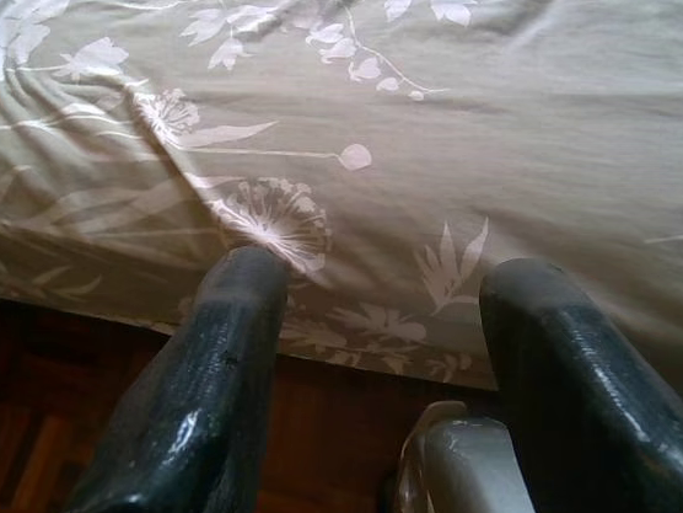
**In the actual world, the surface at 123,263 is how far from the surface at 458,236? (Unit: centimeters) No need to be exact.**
approx 26 cm

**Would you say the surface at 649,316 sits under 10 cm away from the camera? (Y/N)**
N.

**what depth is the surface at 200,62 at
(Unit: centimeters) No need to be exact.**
Roughly 38 cm.

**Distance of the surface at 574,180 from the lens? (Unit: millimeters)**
317 mm.

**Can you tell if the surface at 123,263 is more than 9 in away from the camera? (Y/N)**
Y.

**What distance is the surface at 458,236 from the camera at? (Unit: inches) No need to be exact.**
About 13 in from the camera.

